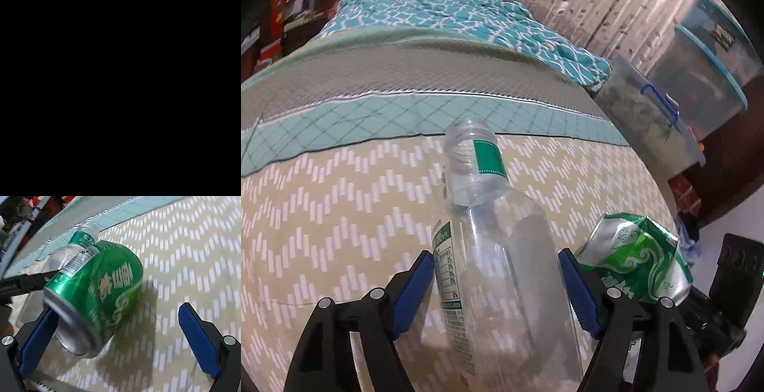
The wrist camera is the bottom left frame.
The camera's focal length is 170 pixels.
**For my depth test, please say which of the point at (42, 385) and the green can at (99, 289) is the farther object.**
The point at (42, 385).

**the depth at the point at (26, 357)? [m]**
Roughly 0.069 m.

**Camera distance of the point at (165, 384)? [m]**
Roughly 0.128 m.

**Need the farther of the point at (236, 263) and the point at (204, 358) from the camera.**
The point at (236, 263).

**i need the depth for the point at (33, 229)
[m]**
Roughly 1.431 m.

**How far into the scene is the point at (9, 342), counting from the camera? [m]**
Roughly 0.070 m.

